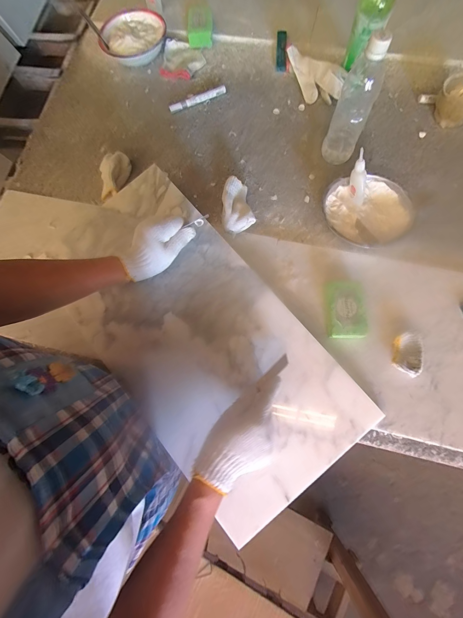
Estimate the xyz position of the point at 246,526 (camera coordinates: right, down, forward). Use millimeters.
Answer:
(23, 327, 393)

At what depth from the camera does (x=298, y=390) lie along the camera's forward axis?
16.67 inches

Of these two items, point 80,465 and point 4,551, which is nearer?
point 4,551

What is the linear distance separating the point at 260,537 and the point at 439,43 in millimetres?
1455

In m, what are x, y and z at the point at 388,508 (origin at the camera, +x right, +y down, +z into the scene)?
(0.617, 0.784, 1.024)

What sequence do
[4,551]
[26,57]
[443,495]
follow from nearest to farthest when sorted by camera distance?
[4,551], [443,495], [26,57]

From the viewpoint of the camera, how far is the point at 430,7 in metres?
0.643

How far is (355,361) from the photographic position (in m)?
0.443

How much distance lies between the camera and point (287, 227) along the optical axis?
1.726ft

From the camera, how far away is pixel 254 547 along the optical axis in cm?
82.6

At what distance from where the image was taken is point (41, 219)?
538mm

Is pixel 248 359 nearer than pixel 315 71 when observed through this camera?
Yes

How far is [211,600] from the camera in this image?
471 mm

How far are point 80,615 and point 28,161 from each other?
0.774 m

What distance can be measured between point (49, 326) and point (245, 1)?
3.037 feet

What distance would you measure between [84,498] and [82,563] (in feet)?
0.115

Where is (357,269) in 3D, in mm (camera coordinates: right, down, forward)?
(233, -73, 480)

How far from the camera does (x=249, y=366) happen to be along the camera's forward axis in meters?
0.436

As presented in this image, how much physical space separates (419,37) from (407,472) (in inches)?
54.65

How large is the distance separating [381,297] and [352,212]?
0.554ft

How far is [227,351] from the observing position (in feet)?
1.453

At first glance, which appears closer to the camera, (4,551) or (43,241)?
(4,551)

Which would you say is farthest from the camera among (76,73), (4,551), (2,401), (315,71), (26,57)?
(26,57)
